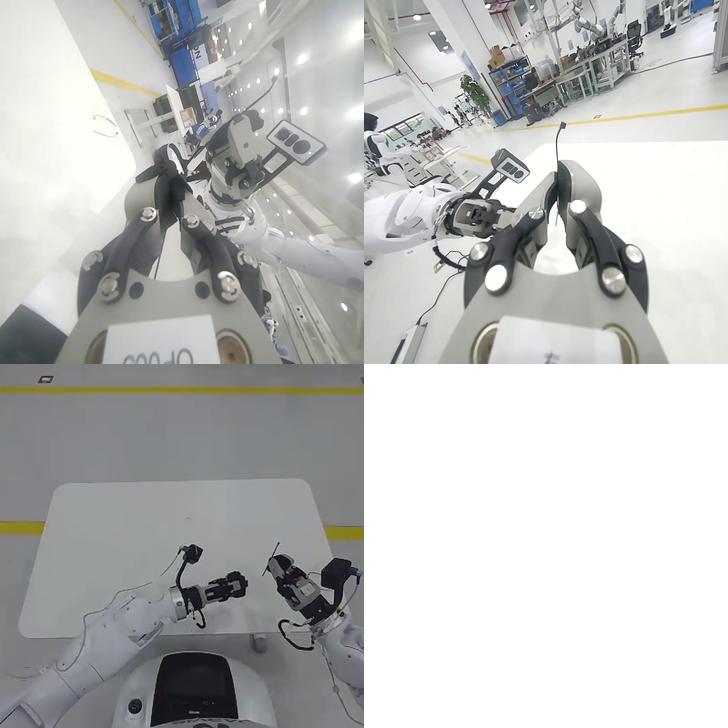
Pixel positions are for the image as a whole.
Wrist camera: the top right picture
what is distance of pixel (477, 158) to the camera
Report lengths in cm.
~362.2 cm
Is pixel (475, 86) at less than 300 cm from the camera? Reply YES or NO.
NO
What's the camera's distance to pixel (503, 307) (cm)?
~5.6 cm
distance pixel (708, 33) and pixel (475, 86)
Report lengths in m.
~6.062 m
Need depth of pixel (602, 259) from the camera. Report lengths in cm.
~6.3 cm
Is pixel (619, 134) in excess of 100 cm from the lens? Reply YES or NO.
YES
